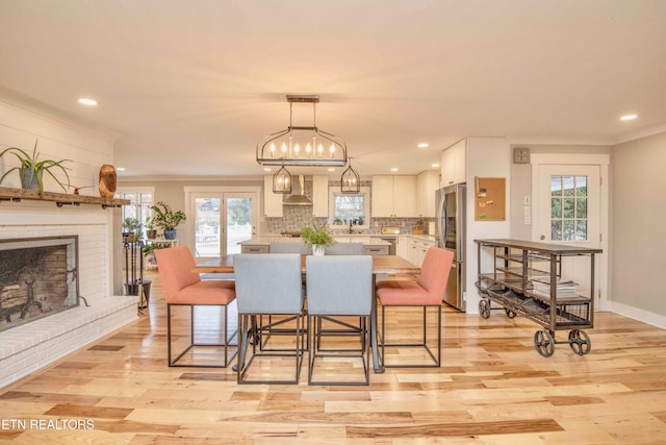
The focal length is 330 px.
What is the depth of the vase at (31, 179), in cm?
274.4
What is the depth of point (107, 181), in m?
3.559
